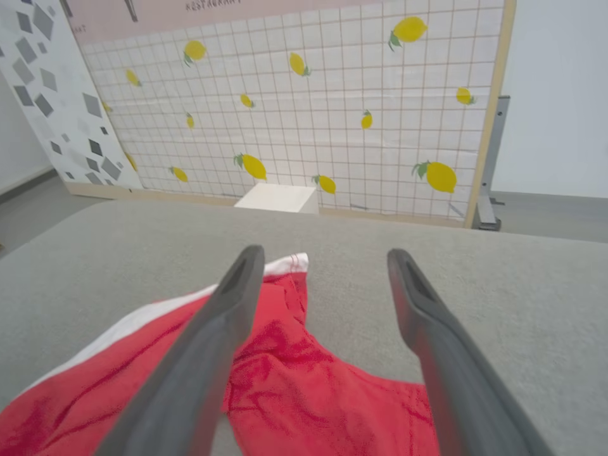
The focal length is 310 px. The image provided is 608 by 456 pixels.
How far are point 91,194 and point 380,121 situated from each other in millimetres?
1414

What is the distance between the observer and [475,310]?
0.932 ft

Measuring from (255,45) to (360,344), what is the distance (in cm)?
82.4

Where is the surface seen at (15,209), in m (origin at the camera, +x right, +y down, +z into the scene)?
(-1.453, -0.094, 1.583)

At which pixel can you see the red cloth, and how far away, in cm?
(302,393), 21.2 cm

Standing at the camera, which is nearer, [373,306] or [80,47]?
[373,306]

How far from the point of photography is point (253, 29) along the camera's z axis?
805 millimetres

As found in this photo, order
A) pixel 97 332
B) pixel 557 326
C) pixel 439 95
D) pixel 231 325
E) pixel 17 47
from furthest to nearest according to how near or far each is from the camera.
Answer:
pixel 17 47
pixel 439 95
pixel 97 332
pixel 557 326
pixel 231 325

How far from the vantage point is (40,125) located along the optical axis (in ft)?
4.442

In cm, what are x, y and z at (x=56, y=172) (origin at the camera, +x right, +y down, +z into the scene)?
(-148.3, -33.2, 189.2)

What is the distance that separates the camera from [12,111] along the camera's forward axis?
1.645 metres

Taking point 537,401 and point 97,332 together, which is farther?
point 97,332

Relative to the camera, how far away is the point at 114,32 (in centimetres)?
95.9

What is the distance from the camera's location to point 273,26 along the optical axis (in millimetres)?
784

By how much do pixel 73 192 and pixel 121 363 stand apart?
1.703 meters

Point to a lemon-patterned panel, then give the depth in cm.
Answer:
(302,114), 88.8 cm

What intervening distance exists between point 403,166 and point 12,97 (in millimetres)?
2023

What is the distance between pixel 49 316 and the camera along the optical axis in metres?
0.356

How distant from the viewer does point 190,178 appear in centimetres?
120.7
